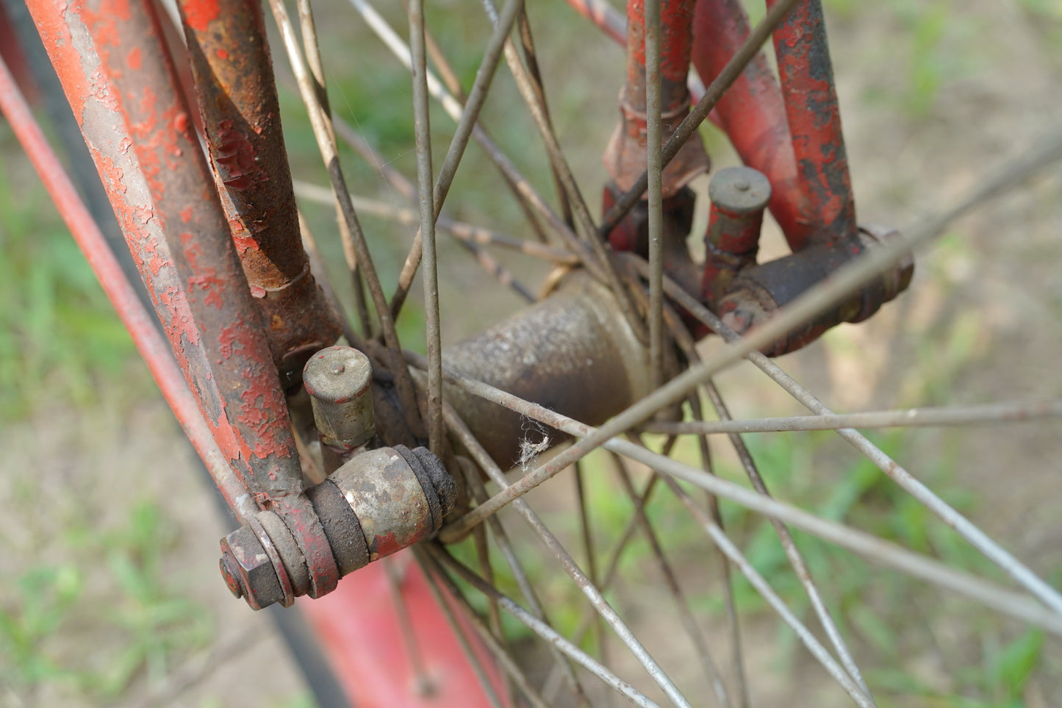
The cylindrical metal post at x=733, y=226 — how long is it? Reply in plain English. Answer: Tip to tip, the cylindrical metal post at x=733, y=226 measures about 3.4 centimetres.
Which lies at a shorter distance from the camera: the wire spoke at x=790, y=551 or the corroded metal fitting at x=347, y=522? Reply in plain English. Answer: In this photo, of the wire spoke at x=790, y=551 and the corroded metal fitting at x=347, y=522, the one closer to the camera is the corroded metal fitting.
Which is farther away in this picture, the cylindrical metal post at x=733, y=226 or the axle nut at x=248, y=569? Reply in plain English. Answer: Between the cylindrical metal post at x=733, y=226 and the axle nut at x=248, y=569, the greater distance from the camera belongs to the cylindrical metal post.
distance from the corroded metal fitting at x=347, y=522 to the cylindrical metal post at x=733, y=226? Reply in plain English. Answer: The actual distance between the corroded metal fitting at x=347, y=522 and the cylindrical metal post at x=733, y=226 is close to 11.7 centimetres.
